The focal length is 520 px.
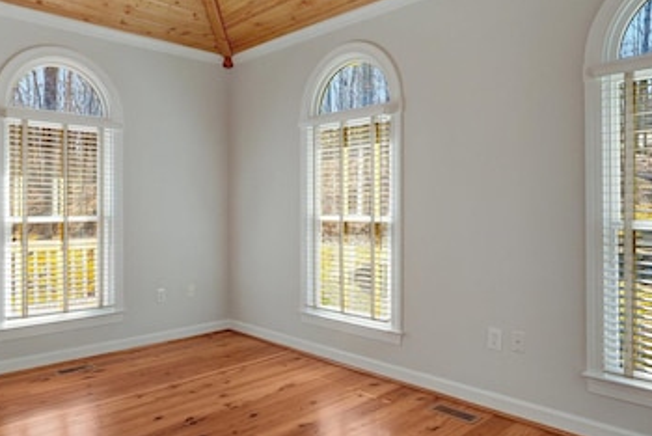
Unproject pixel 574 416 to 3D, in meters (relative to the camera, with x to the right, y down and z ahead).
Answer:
(1.33, 1.07, 3.00)

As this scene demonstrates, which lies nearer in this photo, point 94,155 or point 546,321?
point 546,321

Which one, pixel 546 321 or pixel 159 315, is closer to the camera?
pixel 546 321

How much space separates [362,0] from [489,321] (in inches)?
94.8

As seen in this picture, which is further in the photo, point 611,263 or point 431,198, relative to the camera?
point 431,198

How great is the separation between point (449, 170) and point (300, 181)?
54.0 inches

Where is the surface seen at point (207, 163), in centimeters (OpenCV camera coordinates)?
(-116, -53, 490)

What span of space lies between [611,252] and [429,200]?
1.09 meters

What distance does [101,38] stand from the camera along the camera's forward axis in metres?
4.09

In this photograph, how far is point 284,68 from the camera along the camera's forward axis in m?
4.56

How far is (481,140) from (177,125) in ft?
8.84

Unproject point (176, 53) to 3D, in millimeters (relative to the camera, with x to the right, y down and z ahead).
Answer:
(-1391, -1514, 4618)

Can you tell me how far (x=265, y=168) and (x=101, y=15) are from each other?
73.0 inches

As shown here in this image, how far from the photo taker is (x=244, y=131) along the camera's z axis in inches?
193

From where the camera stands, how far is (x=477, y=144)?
3.36m

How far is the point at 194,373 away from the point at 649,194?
3.05m

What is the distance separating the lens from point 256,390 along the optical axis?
3511mm

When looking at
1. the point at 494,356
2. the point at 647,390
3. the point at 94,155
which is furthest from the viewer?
the point at 94,155

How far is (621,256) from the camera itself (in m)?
2.90

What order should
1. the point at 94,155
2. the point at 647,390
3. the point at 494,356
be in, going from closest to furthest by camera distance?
the point at 647,390, the point at 494,356, the point at 94,155

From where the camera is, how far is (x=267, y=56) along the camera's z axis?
470 centimetres

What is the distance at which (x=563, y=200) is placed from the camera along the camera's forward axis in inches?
119

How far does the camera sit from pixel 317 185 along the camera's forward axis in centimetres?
435
